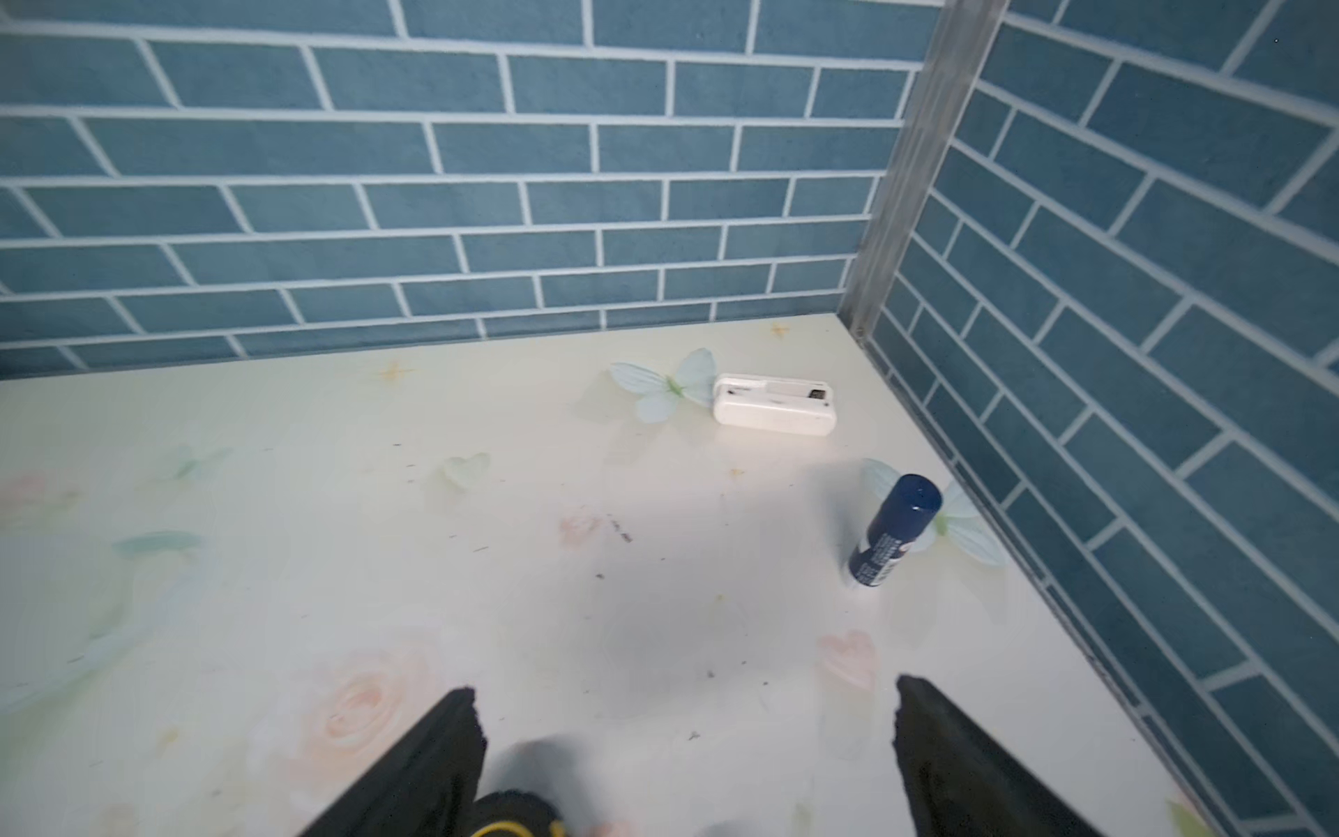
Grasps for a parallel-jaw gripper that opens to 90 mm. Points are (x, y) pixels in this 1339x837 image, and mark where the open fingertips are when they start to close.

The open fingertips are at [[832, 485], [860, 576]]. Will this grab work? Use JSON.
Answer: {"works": false, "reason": "misses"}

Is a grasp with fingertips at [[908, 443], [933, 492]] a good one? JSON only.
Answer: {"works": false, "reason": "misses"}

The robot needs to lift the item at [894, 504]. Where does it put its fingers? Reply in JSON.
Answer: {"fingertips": [[863, 499], [935, 552]]}

